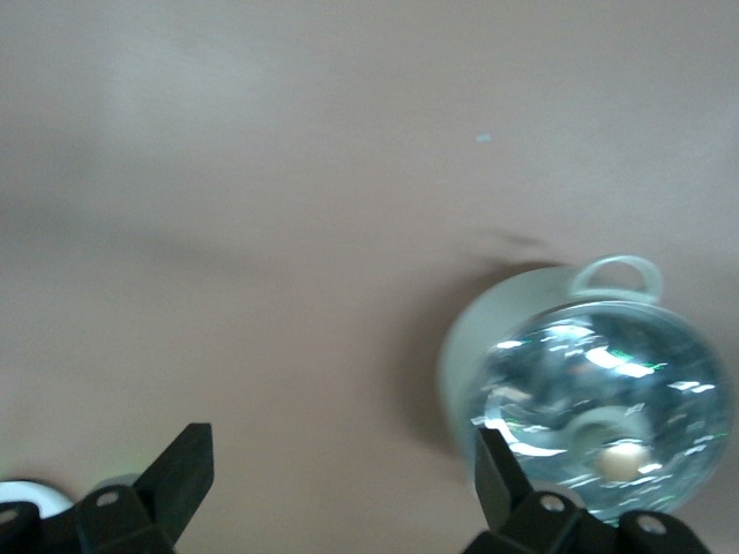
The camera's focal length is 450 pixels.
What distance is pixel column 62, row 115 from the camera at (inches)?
18.9 inches

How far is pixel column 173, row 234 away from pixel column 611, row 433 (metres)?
0.477 metres

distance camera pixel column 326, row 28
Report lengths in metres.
0.453 metres

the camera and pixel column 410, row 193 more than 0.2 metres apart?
Yes

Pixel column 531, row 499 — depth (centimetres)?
10.8 centimetres

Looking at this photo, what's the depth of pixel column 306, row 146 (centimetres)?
48.2 centimetres

